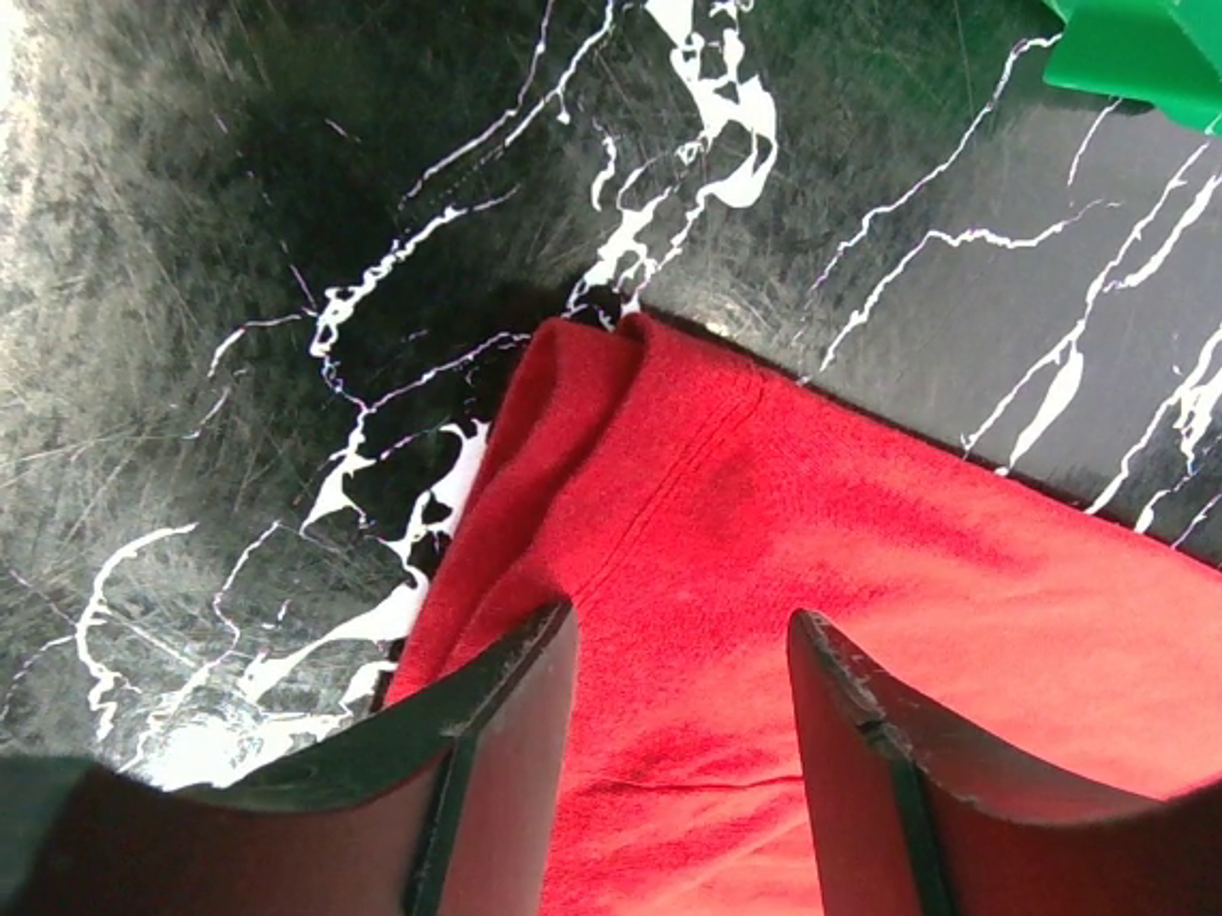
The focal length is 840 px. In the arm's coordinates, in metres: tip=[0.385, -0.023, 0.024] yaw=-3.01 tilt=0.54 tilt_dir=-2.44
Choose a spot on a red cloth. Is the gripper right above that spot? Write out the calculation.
Red cloth: pixel (668, 486)
Where the gripper would land: (652, 595)
Offset right in the picture ≈ 0.003 m
Offset up in the picture ≈ 0.023 m
Picture right, in the arm's axes = (cos(yaw), sin(yaw)) = (cos(-3.01), sin(-3.01)) = (-0.991, -0.131)
Picture up, in the arm's axes = (-sin(yaw), cos(yaw)) = (0.131, -0.991)
Move = offset right * picture right + offset up * picture up = 0.003 * (-0.991, -0.131) + 0.023 * (0.131, -0.991) = (0.000, -0.023) m
New position = tip + move = (0.385, -0.023) + (0.000, -0.023) = (0.385, -0.046) m
Length of the move = sqrt(0.000^2 + (-0.023)^2) = 0.023 m
Lined up (within 0.02 m)? 0.023 >= 0.02, so no
